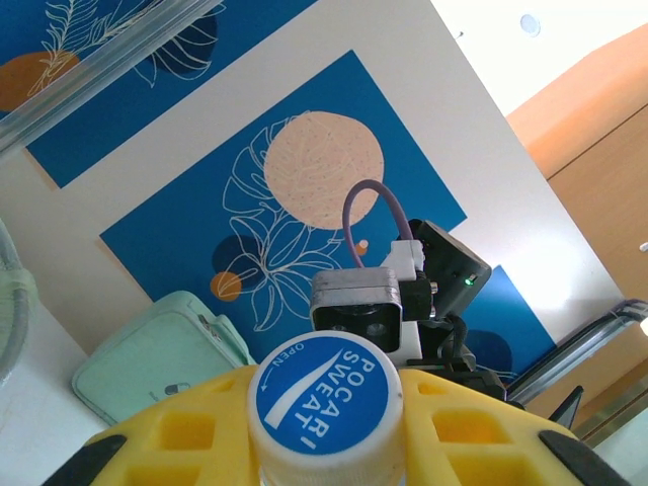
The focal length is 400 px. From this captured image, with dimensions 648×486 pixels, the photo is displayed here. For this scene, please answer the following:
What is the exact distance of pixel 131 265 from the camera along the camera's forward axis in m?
0.78

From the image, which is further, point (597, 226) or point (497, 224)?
point (597, 226)

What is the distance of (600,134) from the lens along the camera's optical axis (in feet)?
3.34

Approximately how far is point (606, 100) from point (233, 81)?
98.7 cm

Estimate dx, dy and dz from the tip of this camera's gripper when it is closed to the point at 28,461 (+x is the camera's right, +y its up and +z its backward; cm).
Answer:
(-37.6, -24.2, -40.6)

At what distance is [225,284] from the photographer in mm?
797

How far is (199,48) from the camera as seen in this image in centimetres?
75.0

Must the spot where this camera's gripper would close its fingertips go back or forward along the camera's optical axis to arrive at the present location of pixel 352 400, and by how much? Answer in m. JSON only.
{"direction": "back", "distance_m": 0.018}

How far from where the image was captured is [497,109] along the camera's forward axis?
32.03 inches

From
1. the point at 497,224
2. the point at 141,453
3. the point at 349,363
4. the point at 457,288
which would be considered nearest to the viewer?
the point at 141,453

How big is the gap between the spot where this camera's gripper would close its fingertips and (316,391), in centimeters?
1.8

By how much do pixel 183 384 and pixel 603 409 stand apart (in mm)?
979

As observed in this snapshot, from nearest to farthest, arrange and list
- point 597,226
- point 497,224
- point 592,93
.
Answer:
point 497,224 → point 597,226 → point 592,93

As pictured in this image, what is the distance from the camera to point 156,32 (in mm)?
721

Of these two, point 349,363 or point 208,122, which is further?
point 208,122

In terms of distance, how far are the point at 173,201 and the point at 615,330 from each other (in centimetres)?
94.2

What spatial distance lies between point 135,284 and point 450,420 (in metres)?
0.81

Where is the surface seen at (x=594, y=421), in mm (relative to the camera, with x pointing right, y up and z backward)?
(661, -438, -963)

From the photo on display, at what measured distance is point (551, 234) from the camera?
83.8 cm

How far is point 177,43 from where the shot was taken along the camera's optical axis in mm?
745

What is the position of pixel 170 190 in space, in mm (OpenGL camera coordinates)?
(-300, 100, -774)

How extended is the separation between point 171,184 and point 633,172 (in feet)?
3.68

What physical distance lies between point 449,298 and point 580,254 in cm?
74.2

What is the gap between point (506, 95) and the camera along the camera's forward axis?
6.707ft

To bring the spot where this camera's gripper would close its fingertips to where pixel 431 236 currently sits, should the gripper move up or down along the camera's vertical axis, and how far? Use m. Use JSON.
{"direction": "up", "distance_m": 0.039}

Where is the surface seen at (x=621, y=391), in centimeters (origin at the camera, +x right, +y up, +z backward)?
(72.0, -36.2, -95.7)

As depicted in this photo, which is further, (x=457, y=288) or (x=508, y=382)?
(x=508, y=382)
